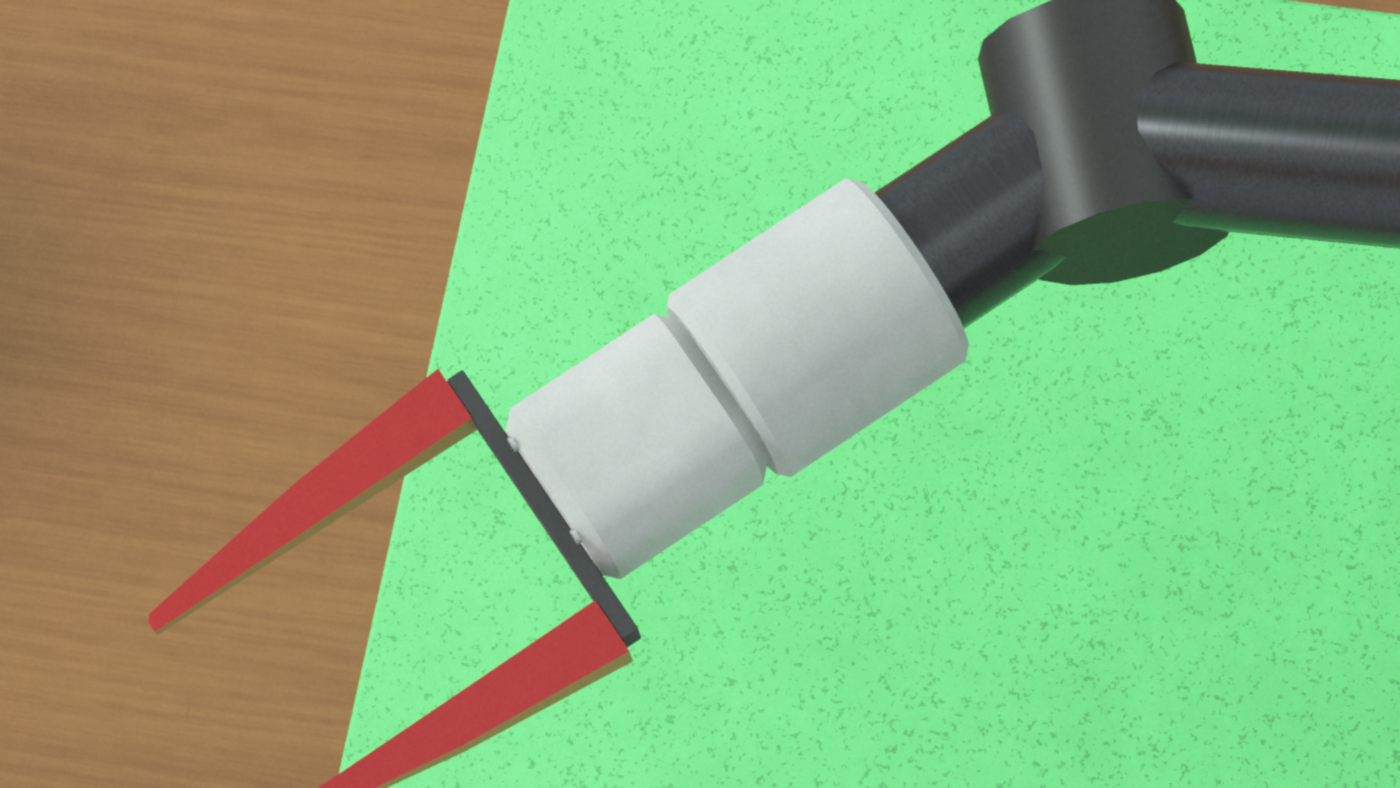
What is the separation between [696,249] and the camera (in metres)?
1.962

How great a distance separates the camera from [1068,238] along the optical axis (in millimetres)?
1623

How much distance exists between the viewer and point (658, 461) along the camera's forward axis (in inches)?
63.27

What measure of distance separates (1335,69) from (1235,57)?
3.6 centimetres

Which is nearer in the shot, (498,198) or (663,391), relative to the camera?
(663,391)

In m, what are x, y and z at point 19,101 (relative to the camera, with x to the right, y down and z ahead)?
(-0.376, -0.162, 3.026)

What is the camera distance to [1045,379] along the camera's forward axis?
1926 millimetres

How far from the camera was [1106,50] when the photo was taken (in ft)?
5.326

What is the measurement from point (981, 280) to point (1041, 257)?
20mm

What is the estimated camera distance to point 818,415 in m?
1.614

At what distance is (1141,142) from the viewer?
1614 millimetres

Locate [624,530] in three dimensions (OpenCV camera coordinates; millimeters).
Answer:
(-22, 40, 1608)

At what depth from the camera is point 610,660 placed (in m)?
1.612

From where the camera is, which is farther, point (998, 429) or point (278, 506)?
point (998, 429)

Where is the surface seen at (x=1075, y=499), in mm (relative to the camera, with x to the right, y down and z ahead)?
(131, 37, 1911)

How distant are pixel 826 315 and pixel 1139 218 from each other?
98mm

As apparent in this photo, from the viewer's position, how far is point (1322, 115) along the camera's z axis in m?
1.588

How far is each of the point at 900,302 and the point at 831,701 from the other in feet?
1.058

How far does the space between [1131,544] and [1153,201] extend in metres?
0.315

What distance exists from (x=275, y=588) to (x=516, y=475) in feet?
4.269
